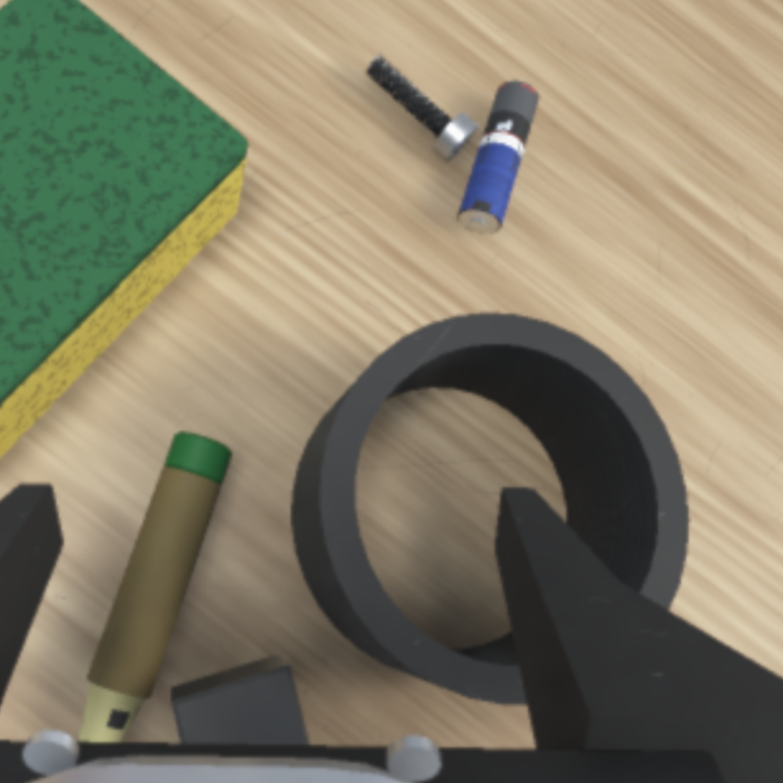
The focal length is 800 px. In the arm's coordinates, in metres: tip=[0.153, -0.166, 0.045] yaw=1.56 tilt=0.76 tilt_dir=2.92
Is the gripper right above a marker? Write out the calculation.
Marker: pixel (154, 585)
Where the gripper would land if lowered vertically: (232, 543)
Error right in the image ≈ -0.021 m
Error up in the image ≈ -0.011 m
Image right, in the arm's axes = (cos(yaw), sin(yaw)) = (cos(1.56), sin(1.56)) = (0.011, 1.000)
Image up, in the arm's axes = (-sin(yaw), cos(yaw)) = (-1.000, 0.011)
Move = error right × image right + error up × image up = -0.021 × (0.011, 1.000) + (-0.011) × (-1.000, 0.011) = (0.011, -0.021) m
New position = tip + move = (0.153, -0.166) + (0.011, -0.021) = (0.164, -0.187) m
Distance to move = √(0.011² + (-0.021)²) = 0.024 m
Lined up (within 0.02 m)? 0.024 ≥ 0.02, so no
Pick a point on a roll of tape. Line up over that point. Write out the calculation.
Roll of tape: pixel (580, 442)
Where the gripper would land if lowered vertically: (232, 543)
Error right in the image ≈ 0.095 m
Error up in the image ≈ 0.029 m
Image right, in the arm's axes = (cos(yaw), sin(yaw)) = (cos(1.56), sin(1.56)) = (0.011, 1.000)
Image up, in the arm's axes = (-sin(yaw), cos(yaw)) = (-1.000, 0.011)
Move = error right × image right + error up × image up = 0.095 × (0.011, 1.000) + 0.029 × (-1.000, 0.011) = (-0.028, 0.095) m
New position = tip + move = (0.153, -0.166) + (-0.028, 0.095) = (0.125, -0.071) m
Distance to move = √((-0.028)² + 0.095²) = 0.099 m
Lined up already (within 0.02 m)? 0.099 ≥ 0.02, so no
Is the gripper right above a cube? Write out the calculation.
Cube: pixel (241, 707)
Where the gripper would land if lowered vertically: (232, 543)
Error right in the image ≈ 0.001 m
Error up in the image ≈ -0.038 m
Image right, in the arm's axes = (cos(yaw), sin(yaw)) = (cos(1.56), sin(1.56)) = (0.011, 1.000)
Image up, in the arm's axes = (-sin(yaw), cos(yaw)) = (-1.000, 0.011)
Move = error right × image right + error up × image up = 0.001 × (0.011, 1.000) + (-0.038) × (-1.000, 0.011) = (0.038, 0.001) m
New position = tip + move = (0.153, -0.166) + (0.038, 0.001) = (0.191, -0.165) m
Distance to move = √(0.038² + 0.001²) = 0.038 m
Lined up (within 0.02 m)? 0.038 ≥ 0.02, so no
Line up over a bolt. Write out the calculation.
Bolt: pixel (424, 110)
Where the gripper would land if lowered vertically: (232, 543)
Error right in the image ≈ 0.056 m
Error up in the image ≈ 0.137 m
Image right, in the arm's axes = (cos(yaw), sin(yaw)) = (cos(1.56), sin(1.56)) = (0.011, 1.000)
Image up, in the arm's axes = (-sin(yaw), cos(yaw)) = (-1.000, 0.011)
Move = error right × image right + error up × image up = 0.056 × (0.011, 1.000) + 0.137 × (-1.000, 0.011) = (-0.136, 0.058) m
New position = tip + move = (0.153, -0.166) + (-0.136, 0.058) = (0.017, -0.108) m
Distance to move = √((-0.136)² + 0.058²) = 0.148 m
Lined up already (within 0.02 m)? 0.148 ≥ 0.02, so no
